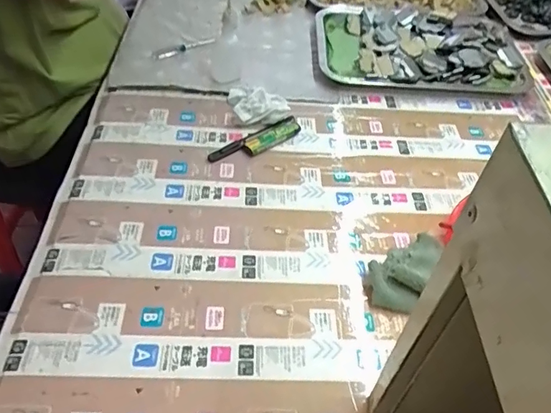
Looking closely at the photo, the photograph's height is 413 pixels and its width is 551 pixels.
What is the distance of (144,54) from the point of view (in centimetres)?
70.4

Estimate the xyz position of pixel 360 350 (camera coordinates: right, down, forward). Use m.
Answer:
(0.075, 0.127, 0.429)

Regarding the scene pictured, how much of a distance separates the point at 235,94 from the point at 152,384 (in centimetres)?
38.2

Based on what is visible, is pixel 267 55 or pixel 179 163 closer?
pixel 179 163

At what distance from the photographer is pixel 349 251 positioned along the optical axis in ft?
1.632

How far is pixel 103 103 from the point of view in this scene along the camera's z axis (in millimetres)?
636

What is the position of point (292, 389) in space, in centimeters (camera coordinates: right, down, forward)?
(1.4, 15.2, 40.1)

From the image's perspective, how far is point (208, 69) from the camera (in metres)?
0.665

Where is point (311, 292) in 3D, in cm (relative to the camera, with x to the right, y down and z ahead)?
(3.5, 8.2, 46.4)

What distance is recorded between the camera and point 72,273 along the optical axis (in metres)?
0.459

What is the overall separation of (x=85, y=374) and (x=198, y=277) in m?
0.129

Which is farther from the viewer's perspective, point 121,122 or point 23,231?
point 23,231

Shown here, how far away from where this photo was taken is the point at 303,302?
456 mm

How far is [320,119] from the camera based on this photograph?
0.637m

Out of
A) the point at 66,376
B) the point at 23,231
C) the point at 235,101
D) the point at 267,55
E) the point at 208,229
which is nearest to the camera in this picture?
the point at 66,376

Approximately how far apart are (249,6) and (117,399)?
2.198 ft

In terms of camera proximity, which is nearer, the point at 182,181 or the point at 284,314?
the point at 284,314

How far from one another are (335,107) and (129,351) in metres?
0.413

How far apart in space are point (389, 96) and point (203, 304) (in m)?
0.406

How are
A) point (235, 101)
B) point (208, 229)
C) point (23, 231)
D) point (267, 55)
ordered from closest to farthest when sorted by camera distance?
1. point (208, 229)
2. point (235, 101)
3. point (267, 55)
4. point (23, 231)

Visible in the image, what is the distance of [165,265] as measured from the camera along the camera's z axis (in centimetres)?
47.1

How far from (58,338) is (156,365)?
0.088 metres

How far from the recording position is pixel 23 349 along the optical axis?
0.406 metres
